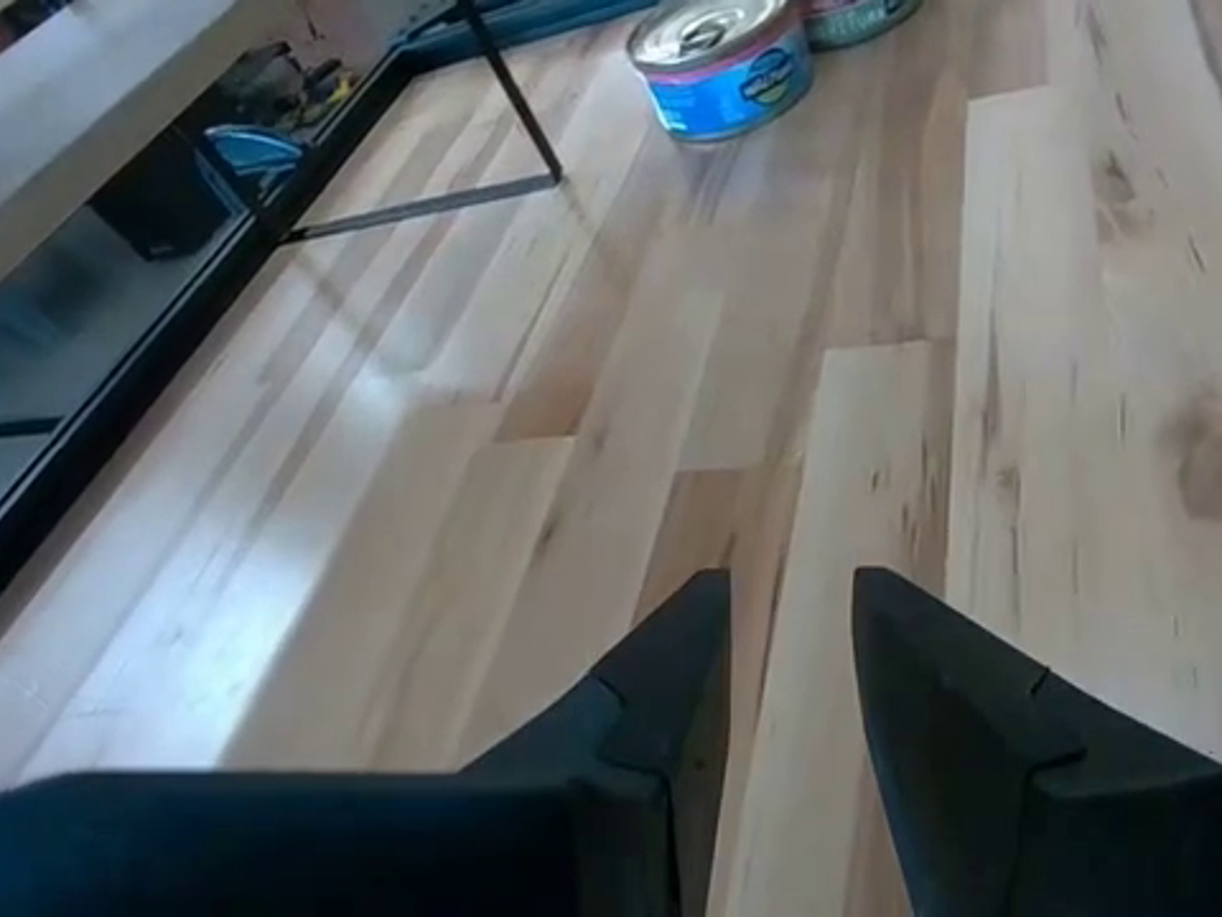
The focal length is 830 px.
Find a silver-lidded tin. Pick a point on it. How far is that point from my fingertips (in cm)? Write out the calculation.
Where the fingertips would meet: pixel (802, 610), depth ≈ 11.0 cm
Silver-lidded tin: pixel (716, 49), depth ≈ 36.8 cm
Ahead = object depth - fingertip depth = 36.8 - 11.0 = 25.8 cm
Right of the fingertips ≈ -1.4 cm
Down from the fingertips ≈ -20.6 cm
Straight-line distance = √(ahead² + right² + down²) = √(25.8² + (-1.4)² + (-20.6)²) = 33.0 cm
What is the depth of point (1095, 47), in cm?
34.1
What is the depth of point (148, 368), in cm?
43.5
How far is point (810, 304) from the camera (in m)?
0.300
